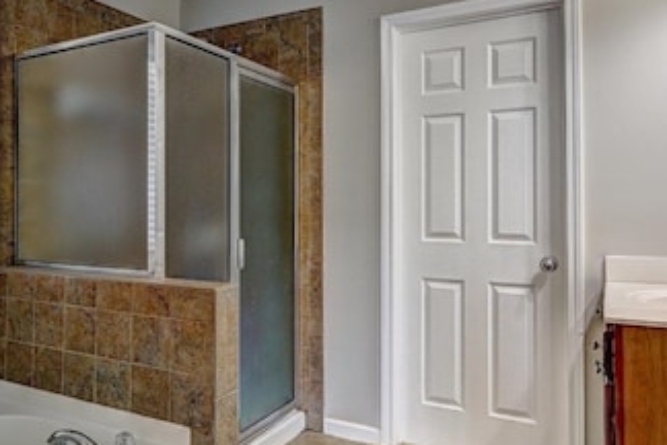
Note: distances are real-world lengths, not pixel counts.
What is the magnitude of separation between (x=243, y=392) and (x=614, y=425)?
4.70ft

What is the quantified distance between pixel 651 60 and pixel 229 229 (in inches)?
69.1

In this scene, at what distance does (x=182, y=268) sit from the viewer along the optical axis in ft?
7.25

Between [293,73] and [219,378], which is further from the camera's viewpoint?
[293,73]

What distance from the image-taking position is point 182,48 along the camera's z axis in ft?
6.97

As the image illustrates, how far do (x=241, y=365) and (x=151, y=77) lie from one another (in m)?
1.34

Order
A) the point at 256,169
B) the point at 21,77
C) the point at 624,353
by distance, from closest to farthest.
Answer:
the point at 624,353
the point at 21,77
the point at 256,169

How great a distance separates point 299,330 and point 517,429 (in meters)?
1.06

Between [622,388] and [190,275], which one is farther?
[190,275]

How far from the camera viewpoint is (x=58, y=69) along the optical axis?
2.11 metres

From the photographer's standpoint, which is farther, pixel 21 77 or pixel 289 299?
pixel 289 299

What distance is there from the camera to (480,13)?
2700 millimetres

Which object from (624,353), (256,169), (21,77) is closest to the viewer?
(624,353)

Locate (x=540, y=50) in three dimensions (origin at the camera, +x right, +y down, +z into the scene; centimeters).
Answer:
(85, -74, 267)

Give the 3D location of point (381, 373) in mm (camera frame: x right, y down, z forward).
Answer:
(200, 720, 2883)

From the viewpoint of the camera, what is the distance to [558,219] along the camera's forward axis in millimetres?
2661

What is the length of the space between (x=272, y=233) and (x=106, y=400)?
3.90 ft

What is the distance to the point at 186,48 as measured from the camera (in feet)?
7.06

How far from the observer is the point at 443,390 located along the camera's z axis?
9.50ft

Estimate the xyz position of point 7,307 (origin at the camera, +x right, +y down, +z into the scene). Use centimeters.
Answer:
(-130, 34, 210)

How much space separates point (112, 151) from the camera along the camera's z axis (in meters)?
2.06

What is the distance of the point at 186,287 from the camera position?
1816 mm

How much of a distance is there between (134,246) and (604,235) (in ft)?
6.01
